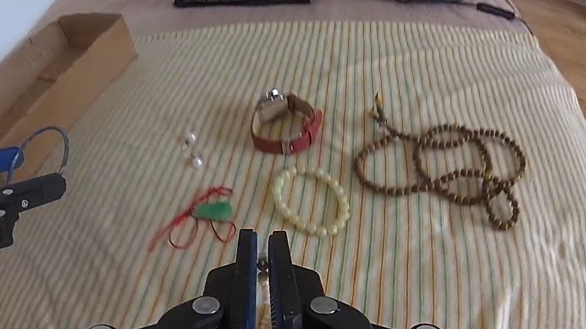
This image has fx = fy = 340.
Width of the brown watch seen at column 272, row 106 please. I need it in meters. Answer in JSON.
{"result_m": 0.060}
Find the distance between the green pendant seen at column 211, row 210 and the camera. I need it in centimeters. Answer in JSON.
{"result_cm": 25.7}
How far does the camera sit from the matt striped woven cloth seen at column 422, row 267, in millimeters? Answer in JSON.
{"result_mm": 202}
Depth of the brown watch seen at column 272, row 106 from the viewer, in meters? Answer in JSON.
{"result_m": 0.300}
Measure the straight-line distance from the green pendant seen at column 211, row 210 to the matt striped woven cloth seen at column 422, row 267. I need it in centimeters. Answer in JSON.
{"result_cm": 16.1}
